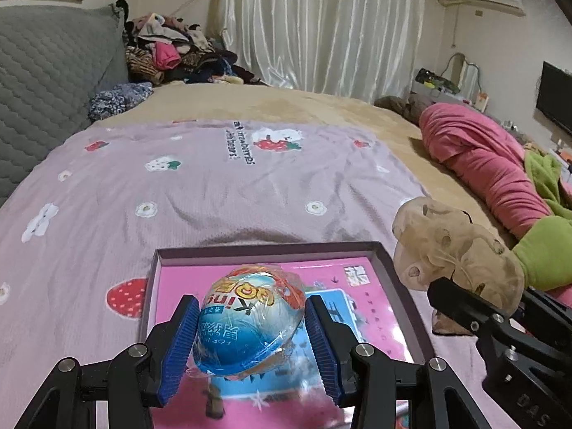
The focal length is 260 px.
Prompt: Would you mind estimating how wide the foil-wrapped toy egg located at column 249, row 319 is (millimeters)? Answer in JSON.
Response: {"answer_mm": 46}

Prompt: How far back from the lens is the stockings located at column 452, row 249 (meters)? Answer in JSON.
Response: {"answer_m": 0.099}

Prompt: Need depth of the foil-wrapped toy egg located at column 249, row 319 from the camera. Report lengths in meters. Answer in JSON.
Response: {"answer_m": 0.106}

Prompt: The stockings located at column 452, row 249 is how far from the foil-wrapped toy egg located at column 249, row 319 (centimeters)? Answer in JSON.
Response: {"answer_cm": 10.6}

